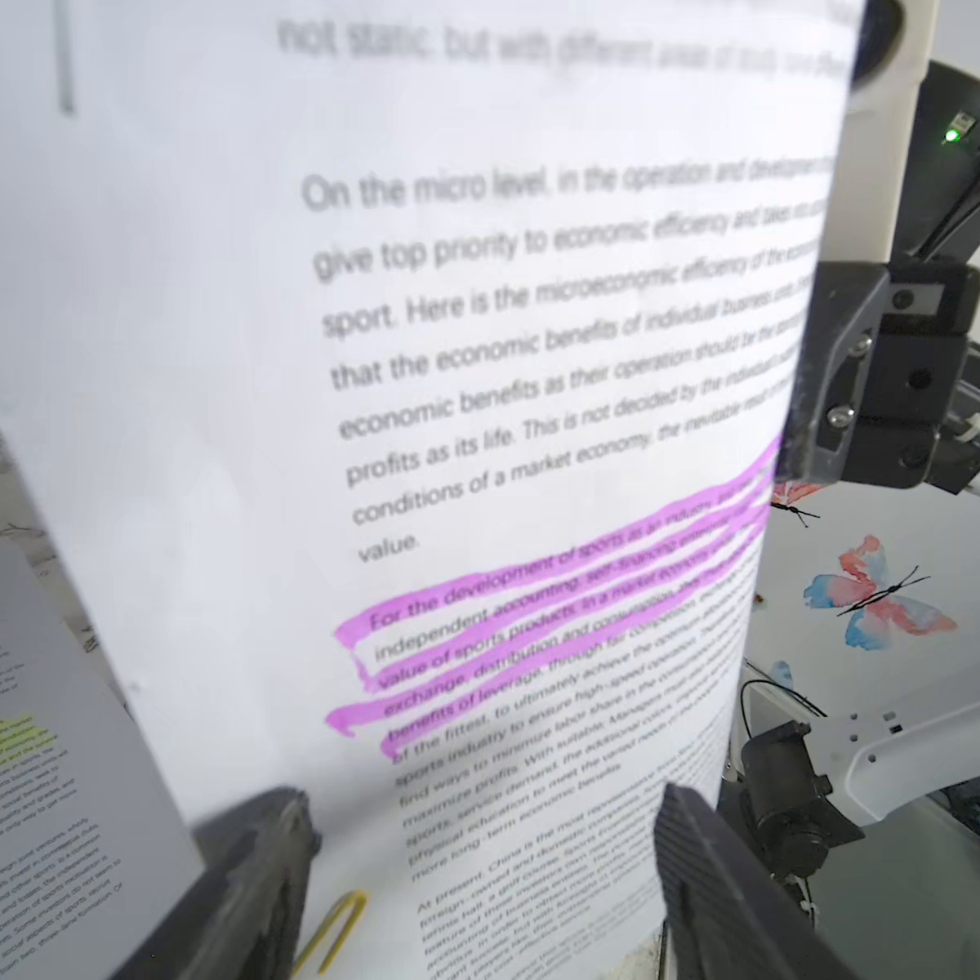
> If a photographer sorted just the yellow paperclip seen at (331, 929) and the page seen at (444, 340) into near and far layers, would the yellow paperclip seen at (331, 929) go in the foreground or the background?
The background.
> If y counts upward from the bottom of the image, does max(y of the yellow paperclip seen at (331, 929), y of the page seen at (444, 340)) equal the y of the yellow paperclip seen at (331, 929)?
No.
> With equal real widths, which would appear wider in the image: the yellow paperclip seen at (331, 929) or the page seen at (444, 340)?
The page.
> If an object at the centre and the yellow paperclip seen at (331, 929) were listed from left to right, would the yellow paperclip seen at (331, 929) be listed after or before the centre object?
Before.
